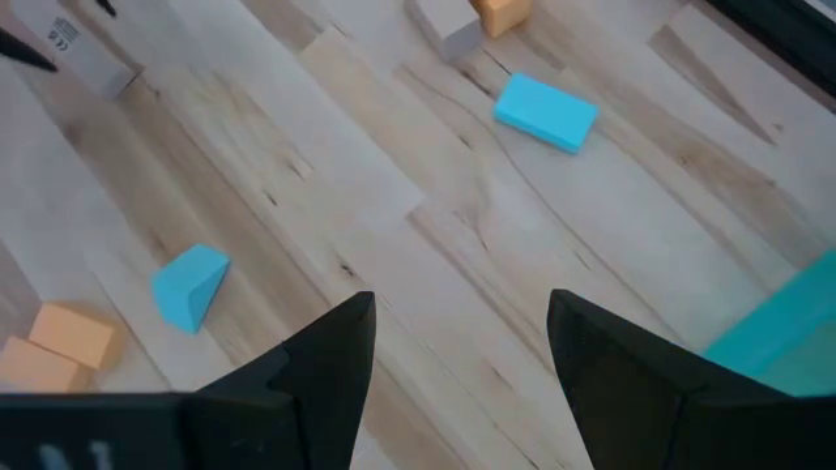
Input: Please, the length of the blue wedge? Report lengths in cm. Number only.
Output: 5.7
Input: how wide is the light blue block, more than 2 cm?
Output: yes
Input: how far is it the light blue block near x=545, y=110 to the blue wedge near x=192, y=283
Report lengths in cm. Number only.
Output: 25.7
Input: please estimate depth for the light blue block
Report lengths in cm. Number only.
Output: 27.3
Input: How long is the light blue block, as best you can tell? Report lengths in cm. Number only.
Output: 6.1
